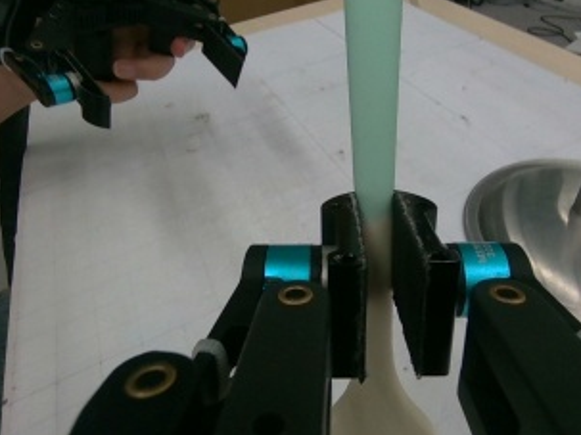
(1) Could you estimate how far the spatula at 376,129 is from the camera, in centimetres? Just the number.
Solution: 8.8
(2) Okay, the spot at 449,386 versus the spot at 313,326: which one's closer to the camera?
Solution: spot at 313,326
(3) 4.2 cm: is the spot at 426,349 farther than that from the camera?
Solution: yes
(4) Is the distance from the camera to the spot at 305,251 smaller than the distance from the camera to the spot at 441,87?
Solution: yes
